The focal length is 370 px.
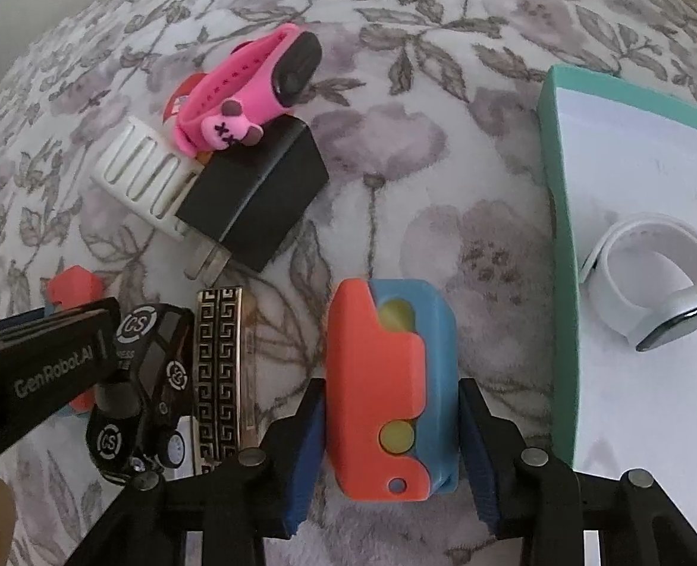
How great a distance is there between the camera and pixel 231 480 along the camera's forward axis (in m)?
0.07

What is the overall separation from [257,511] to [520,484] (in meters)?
0.06

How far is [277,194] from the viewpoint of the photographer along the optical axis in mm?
124

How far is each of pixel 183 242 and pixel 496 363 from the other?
5.54 inches

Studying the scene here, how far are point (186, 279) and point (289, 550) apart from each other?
0.387 ft

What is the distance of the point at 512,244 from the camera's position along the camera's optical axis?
13.0 cm

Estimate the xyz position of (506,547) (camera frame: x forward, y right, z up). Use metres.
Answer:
(0.097, 0.054, -0.096)

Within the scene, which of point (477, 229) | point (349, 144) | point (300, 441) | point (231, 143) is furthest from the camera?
point (349, 144)

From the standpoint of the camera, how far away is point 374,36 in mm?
162

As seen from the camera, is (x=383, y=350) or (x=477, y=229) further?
(x=477, y=229)

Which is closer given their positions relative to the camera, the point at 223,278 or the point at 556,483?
the point at 556,483

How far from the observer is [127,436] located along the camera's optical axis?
9.0cm

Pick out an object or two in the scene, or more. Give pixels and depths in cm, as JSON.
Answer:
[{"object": "white watch", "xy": [654, 283], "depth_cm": 11.1}, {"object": "floral blanket", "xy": [412, 112], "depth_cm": 15.6}]

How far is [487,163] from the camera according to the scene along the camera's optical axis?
5.60 inches

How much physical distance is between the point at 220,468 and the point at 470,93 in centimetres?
18.0

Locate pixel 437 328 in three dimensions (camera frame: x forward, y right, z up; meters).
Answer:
(0.107, 0.026, -0.014)

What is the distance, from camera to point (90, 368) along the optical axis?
7.9cm

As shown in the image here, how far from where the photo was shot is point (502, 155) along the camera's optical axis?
0.14 meters
